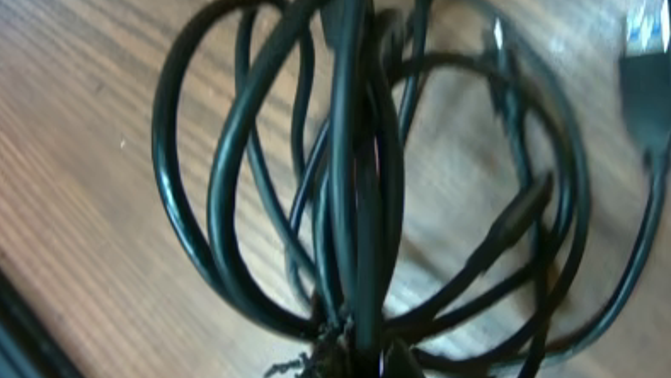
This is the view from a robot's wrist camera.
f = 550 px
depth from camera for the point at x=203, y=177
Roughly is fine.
Around 10 in

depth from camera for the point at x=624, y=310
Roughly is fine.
Around 7 in

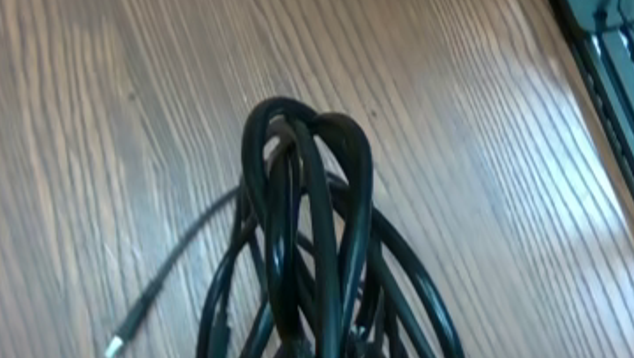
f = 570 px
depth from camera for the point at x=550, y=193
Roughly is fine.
Around 15 in

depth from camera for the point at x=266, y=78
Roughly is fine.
Around 15 in

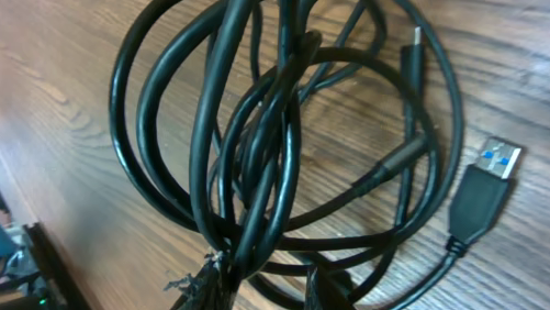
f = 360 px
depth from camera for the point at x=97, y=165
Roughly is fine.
Around 14 in

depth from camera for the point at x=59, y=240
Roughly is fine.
Around 18 in

